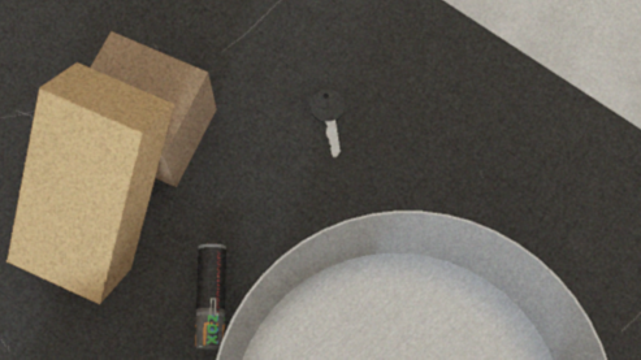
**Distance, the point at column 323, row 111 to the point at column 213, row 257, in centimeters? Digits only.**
12.9

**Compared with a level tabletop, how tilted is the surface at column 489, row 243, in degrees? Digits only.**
88

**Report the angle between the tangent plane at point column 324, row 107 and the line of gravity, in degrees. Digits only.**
90

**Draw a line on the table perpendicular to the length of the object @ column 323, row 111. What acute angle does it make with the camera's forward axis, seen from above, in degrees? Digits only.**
65

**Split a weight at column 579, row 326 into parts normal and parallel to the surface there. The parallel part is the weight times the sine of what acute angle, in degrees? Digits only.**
88

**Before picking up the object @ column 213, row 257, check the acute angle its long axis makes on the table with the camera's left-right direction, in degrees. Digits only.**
90

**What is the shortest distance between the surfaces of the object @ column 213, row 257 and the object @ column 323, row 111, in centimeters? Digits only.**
9.6

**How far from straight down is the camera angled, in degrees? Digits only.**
17

